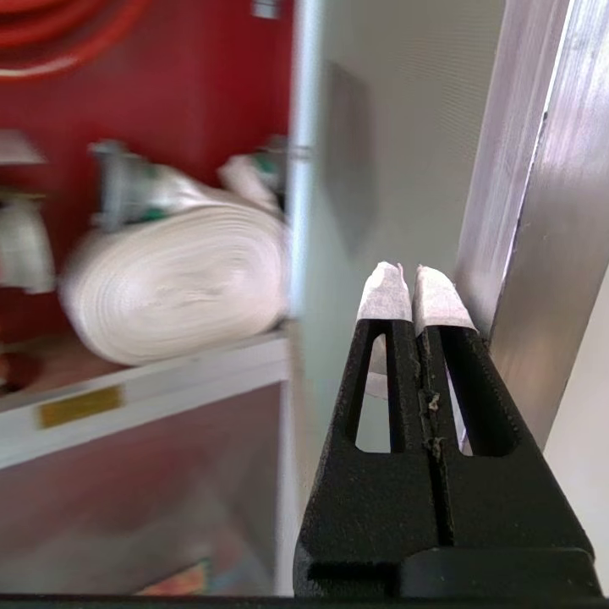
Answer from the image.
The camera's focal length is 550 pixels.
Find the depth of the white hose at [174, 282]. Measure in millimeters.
I'd estimate 686 mm.
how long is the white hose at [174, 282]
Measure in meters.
It measures roughly 0.276 m.
